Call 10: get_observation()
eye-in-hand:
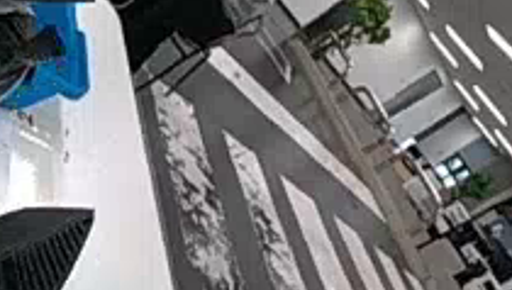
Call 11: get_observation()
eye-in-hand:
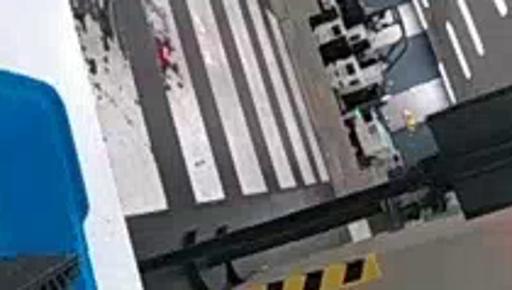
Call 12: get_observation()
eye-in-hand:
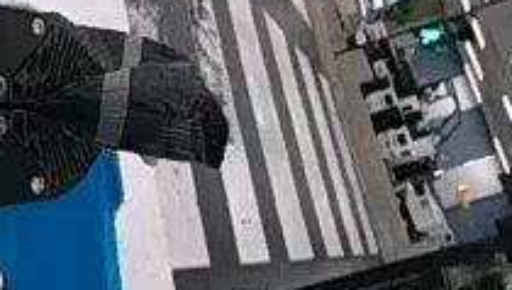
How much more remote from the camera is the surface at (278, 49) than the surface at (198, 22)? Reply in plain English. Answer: That's about 6ft.
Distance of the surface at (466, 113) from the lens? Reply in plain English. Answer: That's 29ft.
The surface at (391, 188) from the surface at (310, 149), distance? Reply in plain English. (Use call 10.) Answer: roughly 8ft
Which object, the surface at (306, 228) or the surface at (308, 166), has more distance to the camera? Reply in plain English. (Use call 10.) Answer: Probably the surface at (308, 166).
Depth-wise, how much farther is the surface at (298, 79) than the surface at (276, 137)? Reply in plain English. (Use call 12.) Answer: 4ft more distance.
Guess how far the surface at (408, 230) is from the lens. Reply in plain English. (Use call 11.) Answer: Maybe 9ft.
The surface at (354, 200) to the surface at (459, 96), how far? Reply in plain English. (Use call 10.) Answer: The distance is about 13ft.
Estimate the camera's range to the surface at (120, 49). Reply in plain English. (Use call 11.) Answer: 8ft or so.
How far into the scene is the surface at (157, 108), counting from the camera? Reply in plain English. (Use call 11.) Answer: About 9ft from the camera.
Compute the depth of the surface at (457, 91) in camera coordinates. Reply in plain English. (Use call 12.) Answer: Roughly 29ft from the viewpoint.
